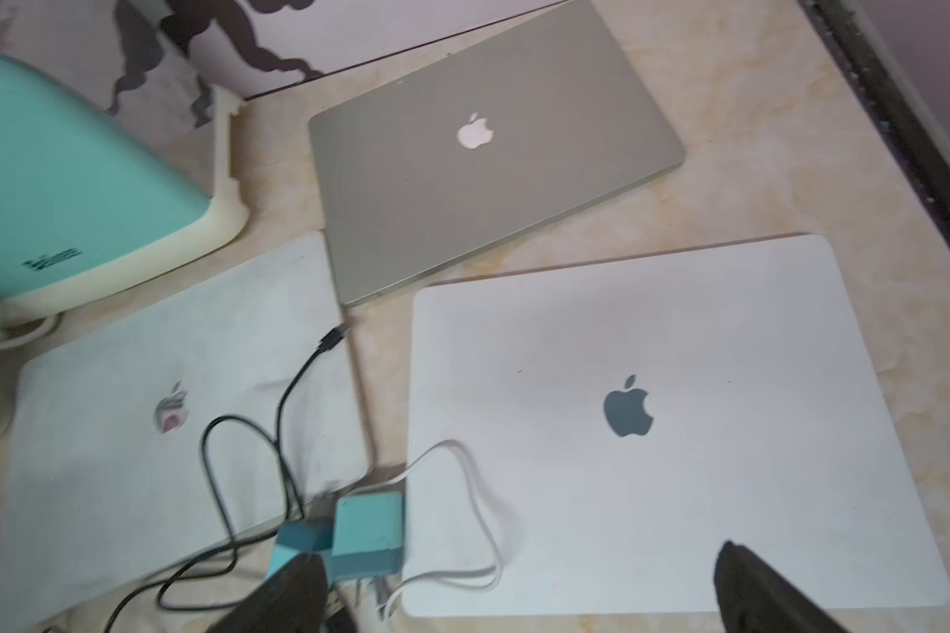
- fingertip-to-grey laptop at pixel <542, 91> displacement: right 0.016 meters, up 0.120 meters, forward 0.366 meters
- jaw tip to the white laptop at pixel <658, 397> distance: 0.199 meters
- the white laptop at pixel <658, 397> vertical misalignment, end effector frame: down 0.060 meters
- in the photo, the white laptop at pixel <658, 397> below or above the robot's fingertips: above
